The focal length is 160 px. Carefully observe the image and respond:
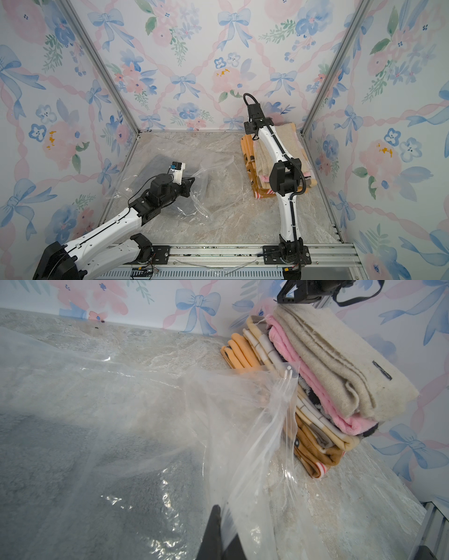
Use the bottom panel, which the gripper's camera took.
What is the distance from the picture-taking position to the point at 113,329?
381 millimetres

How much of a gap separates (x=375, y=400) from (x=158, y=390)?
1.353ft

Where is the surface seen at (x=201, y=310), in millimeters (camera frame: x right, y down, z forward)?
(-63, -331, 495)

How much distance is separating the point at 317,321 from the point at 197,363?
0.992 ft

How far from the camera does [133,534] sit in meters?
0.197

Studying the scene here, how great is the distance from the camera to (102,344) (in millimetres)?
342

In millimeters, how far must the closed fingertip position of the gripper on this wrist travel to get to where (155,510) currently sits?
166

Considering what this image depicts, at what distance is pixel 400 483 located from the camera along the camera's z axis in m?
0.473

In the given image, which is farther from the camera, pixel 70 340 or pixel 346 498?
pixel 346 498

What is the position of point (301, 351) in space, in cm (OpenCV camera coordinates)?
(18.3, -15.1, 35.7)

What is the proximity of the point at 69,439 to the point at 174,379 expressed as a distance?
8.36 inches

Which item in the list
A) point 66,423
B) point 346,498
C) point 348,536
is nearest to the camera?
point 66,423

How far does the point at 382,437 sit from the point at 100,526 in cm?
80.3

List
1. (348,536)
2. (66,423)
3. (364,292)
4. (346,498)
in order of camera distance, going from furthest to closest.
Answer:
1. (364,292)
2. (346,498)
3. (348,536)
4. (66,423)

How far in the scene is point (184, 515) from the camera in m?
0.227

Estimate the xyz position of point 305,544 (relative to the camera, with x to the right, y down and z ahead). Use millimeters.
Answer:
(146, 198, 270)

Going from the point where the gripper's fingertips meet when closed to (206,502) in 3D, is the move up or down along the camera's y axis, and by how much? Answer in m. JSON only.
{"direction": "down", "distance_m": 0.068}

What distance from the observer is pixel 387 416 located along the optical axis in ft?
0.986

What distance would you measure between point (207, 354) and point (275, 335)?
0.193 m

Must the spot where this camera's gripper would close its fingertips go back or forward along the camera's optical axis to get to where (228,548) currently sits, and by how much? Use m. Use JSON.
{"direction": "back", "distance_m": 0.032}

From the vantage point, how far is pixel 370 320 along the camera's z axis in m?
0.541

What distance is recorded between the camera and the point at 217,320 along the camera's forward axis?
1.773 feet

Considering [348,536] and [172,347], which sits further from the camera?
[172,347]

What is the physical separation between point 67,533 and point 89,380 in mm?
228

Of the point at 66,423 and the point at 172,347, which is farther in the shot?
the point at 172,347

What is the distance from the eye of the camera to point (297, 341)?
363 mm

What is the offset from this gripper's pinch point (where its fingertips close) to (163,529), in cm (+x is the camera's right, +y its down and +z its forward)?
(-7.8, 8.3, 11.5)
